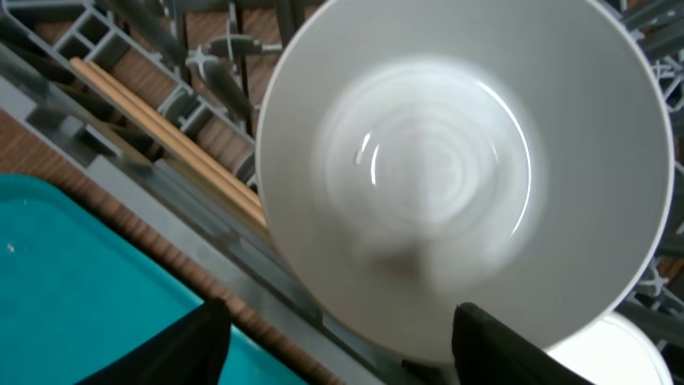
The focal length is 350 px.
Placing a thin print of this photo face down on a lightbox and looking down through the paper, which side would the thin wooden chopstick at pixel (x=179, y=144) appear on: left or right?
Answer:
Right
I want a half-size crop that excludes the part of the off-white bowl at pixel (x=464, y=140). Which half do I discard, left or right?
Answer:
Right
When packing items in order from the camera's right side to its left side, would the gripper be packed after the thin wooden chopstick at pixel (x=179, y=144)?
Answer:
No
